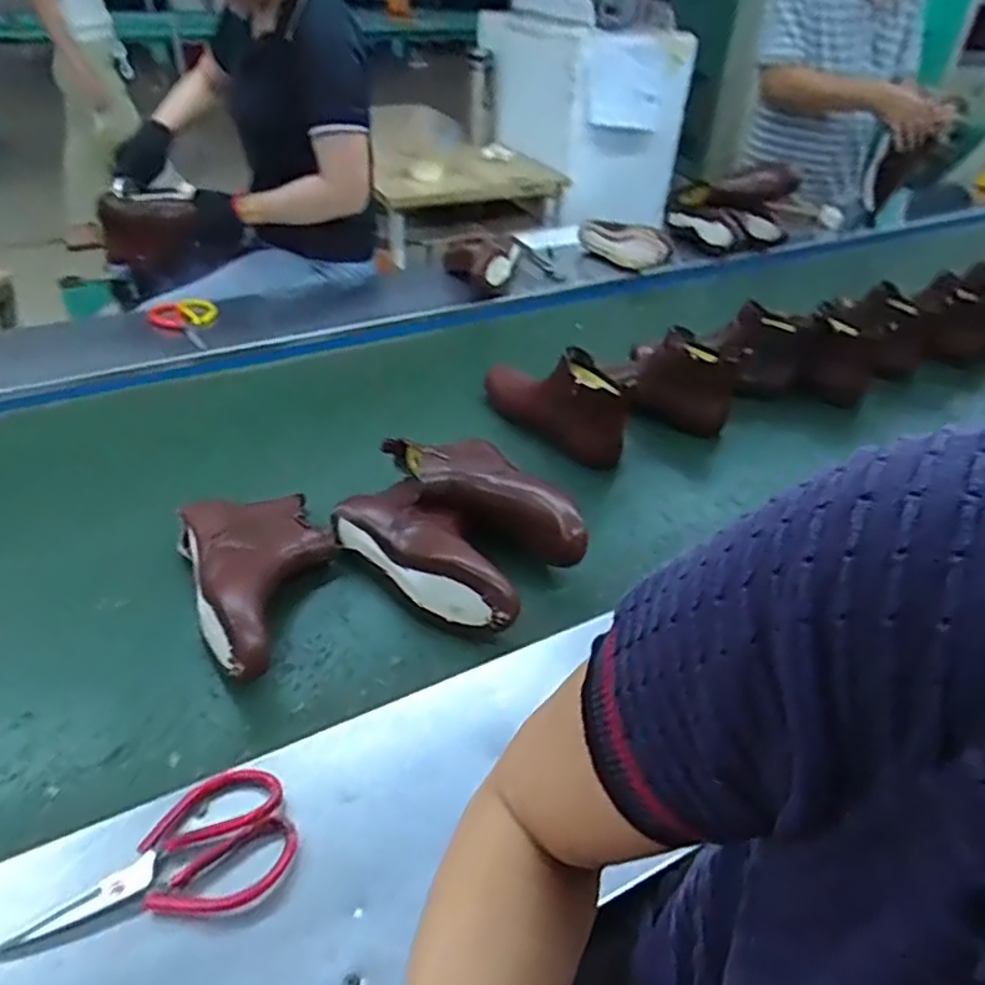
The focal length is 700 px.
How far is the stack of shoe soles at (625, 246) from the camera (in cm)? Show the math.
Edge pixels: (579, 240), (672, 252)
True size ≈ 20.4 cm
Size in pixels = √((672 − 579)² + (252 − 240)²) = 94 px
Depth = focal length × true size ÷ size in pixels = 700 × 20.4 ÷ 94 = 151.9 cm
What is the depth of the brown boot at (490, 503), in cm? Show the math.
Edge pixels: (384, 440), (586, 552)
True size ≈ 28.0 cm
Size in pixels = √((586 − 384)² + (552 − 440)²) = 231 px
Depth = focal length × true size ÷ size in pixels = 700 × 28.0 ÷ 231 = 84.8 cm
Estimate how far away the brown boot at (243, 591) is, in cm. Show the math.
Edge pixels: (259, 501), (258, 675)
True size ≈ 18.8 cm
Size in pixels = √((259 − 258)² + (675 − 501)²) = 174 px
Depth = focal length × true size ÷ size in pixels = 700 × 18.8 ÷ 174 = 75.6 cm
